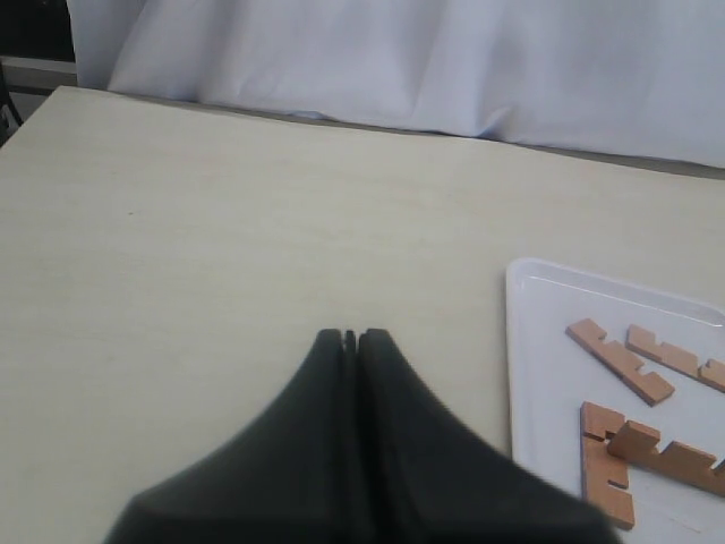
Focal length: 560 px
**Find the depth of the surface at column 255, row 104. Measure in mm. A rough figure will do.**
approx. 641 millimeters

**Find the depth of the surface at column 204, row 37. Measure in mm. A rough figure will do.**
approx. 606 millimeters

**Find the depth of the surface at column 560, row 87. Measure in mm. A rough figure will do.**
approx. 633 millimeters

**Find the depth of the surface at column 705, row 475. Measure in mm. A rough figure will do.**
approx. 303 millimeters

**Find the depth of the surface at column 634, row 236. Measure in mm. A rough figure will do.**
approx. 545 millimeters

**Find the depth of the surface at column 589, row 42. Measure in mm. A rough figure will do.**
approx. 605 millimeters

